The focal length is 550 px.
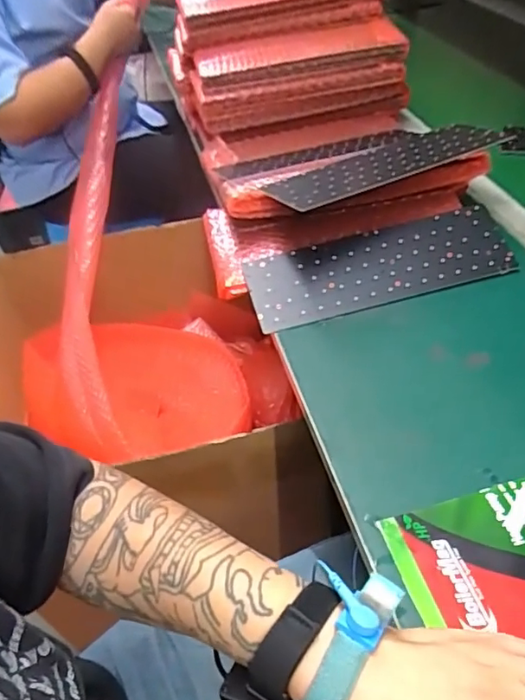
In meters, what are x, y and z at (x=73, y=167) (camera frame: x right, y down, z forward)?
(-0.405, -0.371, 1.342)

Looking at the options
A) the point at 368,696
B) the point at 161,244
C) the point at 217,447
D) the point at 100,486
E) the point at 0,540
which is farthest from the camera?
the point at 161,244

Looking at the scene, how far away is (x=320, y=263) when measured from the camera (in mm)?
619

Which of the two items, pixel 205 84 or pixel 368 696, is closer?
pixel 368 696

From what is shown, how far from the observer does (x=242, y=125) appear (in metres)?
0.878

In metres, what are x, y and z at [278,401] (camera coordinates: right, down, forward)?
(0.032, 0.103, 1.013)

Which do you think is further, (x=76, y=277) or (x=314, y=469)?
(x=76, y=277)

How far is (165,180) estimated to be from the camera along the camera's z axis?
5.106 feet

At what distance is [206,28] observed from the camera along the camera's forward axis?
3.041 ft

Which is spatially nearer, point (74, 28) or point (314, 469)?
point (314, 469)

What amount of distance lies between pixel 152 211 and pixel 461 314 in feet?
4.032

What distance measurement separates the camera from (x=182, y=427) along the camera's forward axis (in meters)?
0.958

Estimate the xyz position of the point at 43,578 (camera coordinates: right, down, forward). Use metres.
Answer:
(-0.133, 0.140, 0.321)

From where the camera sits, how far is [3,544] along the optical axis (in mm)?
281

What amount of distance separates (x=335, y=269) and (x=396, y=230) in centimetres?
8.8

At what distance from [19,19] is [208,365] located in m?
0.724

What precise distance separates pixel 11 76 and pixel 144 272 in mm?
386

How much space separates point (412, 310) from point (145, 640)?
0.416m

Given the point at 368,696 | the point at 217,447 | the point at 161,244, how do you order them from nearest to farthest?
the point at 368,696 → the point at 217,447 → the point at 161,244

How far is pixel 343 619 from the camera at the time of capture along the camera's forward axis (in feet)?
0.855

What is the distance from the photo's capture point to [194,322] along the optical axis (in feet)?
4.061

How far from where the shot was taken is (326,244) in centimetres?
63.4

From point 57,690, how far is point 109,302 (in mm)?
1064
